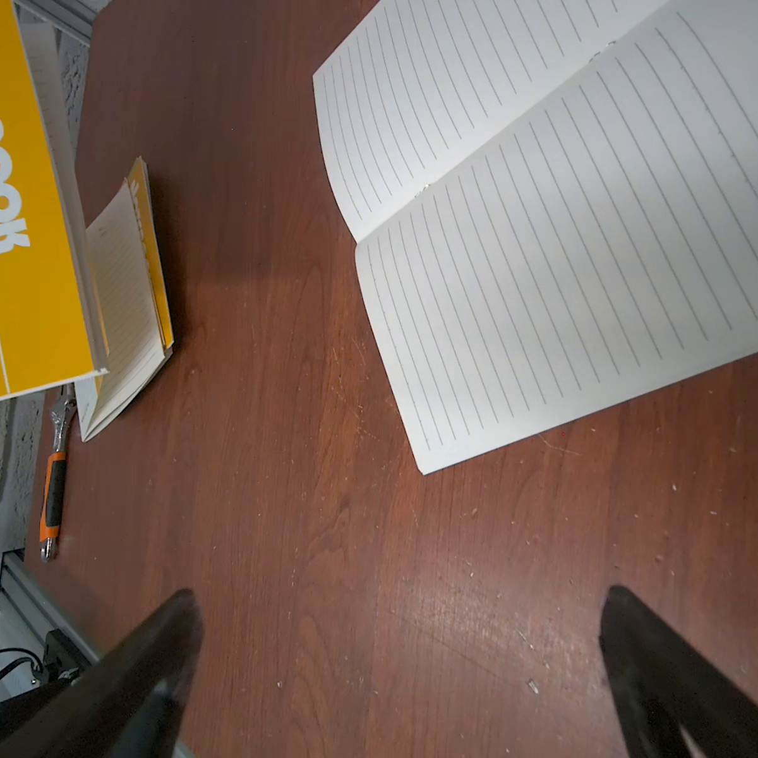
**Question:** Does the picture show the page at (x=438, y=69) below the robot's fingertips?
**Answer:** No.

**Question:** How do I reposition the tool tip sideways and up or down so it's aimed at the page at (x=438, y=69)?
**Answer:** Right by 1.5 cm, up by 12.3 cm.

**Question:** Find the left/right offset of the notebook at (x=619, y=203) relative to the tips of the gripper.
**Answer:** Right by 8.8 cm.

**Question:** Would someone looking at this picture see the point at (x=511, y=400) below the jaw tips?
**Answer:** No.

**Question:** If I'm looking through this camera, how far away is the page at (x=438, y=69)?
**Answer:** 23.2 cm.

